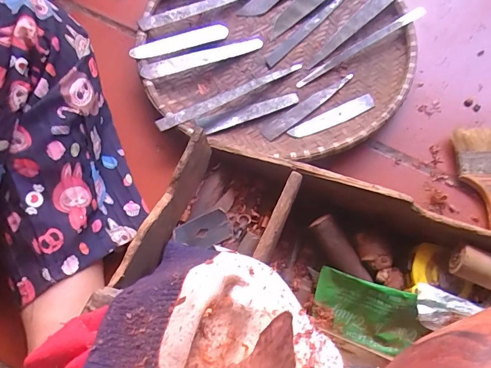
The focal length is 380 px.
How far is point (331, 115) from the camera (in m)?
0.468
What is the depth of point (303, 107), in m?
0.468
